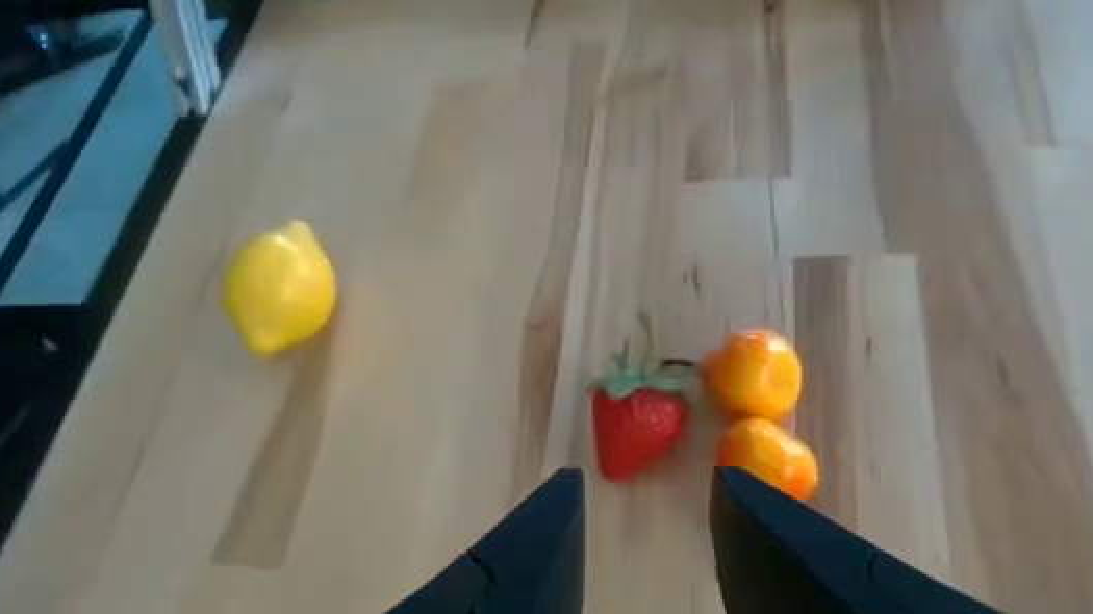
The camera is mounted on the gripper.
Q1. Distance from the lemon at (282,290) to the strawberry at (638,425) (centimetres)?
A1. 15.3 centimetres

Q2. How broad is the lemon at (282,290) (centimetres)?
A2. 4.5 centimetres

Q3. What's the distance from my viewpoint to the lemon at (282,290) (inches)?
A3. 10.4 inches

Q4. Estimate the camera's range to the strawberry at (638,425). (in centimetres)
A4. 21.5 centimetres

